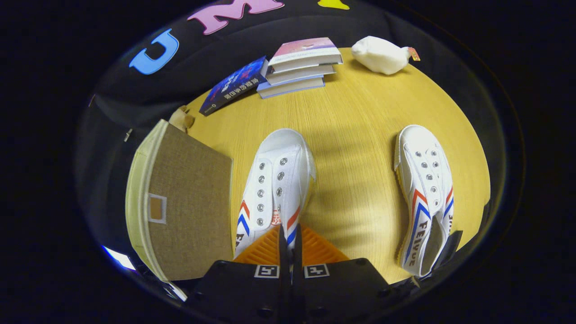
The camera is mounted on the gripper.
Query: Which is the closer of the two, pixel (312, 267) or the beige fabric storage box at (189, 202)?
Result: The nearer one is pixel (312, 267).
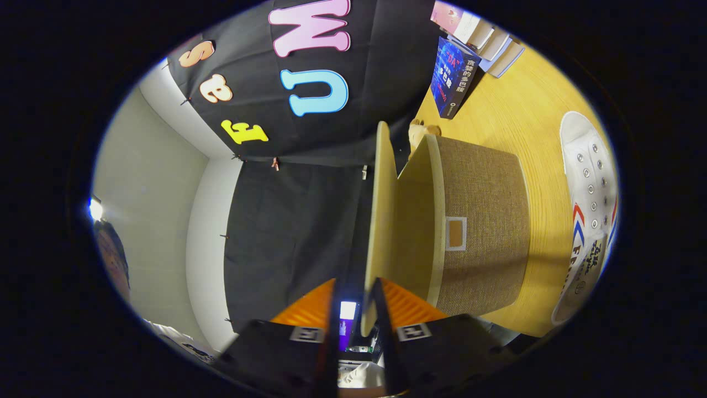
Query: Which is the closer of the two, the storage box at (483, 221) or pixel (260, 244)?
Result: The nearer one is the storage box at (483, 221).
